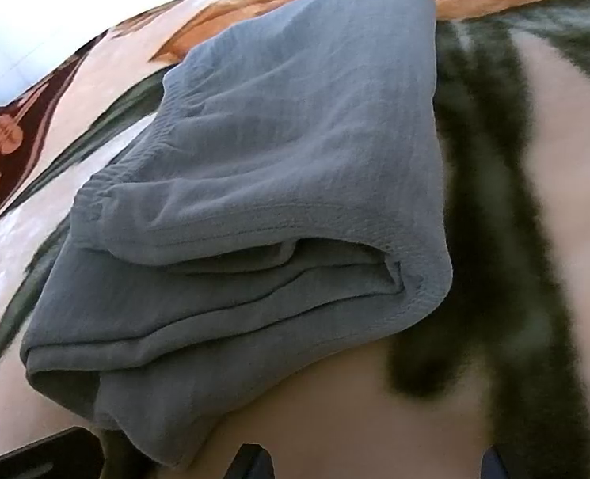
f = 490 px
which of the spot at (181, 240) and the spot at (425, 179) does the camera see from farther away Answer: The spot at (181, 240), by depth.
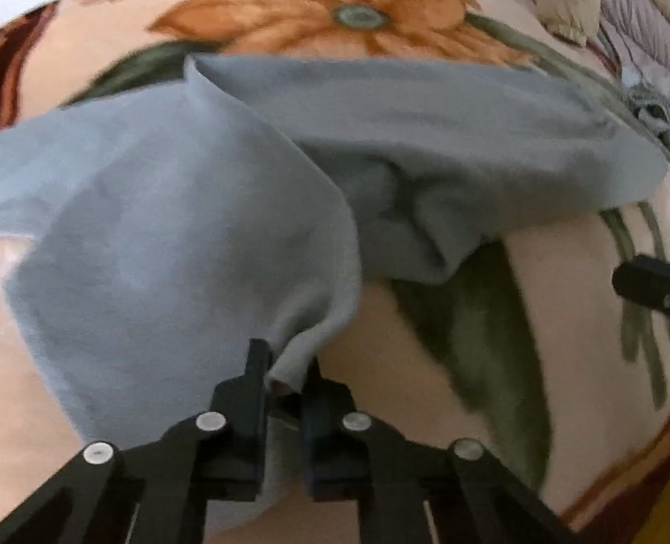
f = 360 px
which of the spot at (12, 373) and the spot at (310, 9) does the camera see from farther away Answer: The spot at (310, 9), by depth.
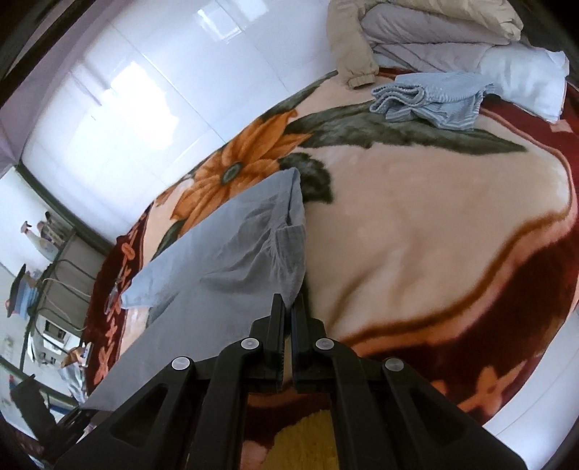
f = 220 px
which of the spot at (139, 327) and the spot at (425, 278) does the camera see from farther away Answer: The spot at (139, 327), by depth.
